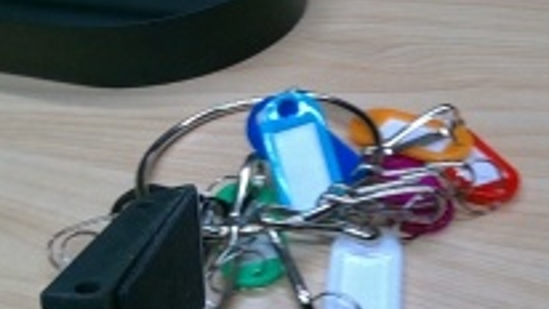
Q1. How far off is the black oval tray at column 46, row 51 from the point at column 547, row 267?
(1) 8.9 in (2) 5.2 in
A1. (1)

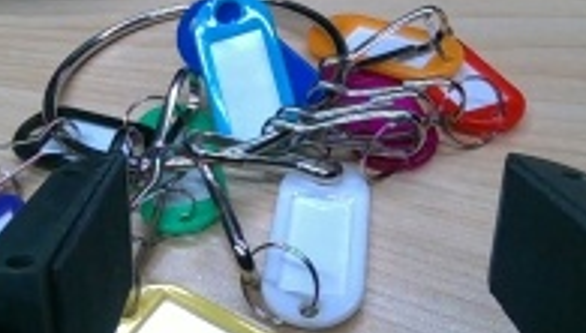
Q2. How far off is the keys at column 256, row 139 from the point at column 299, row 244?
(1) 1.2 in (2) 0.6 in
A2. (1)

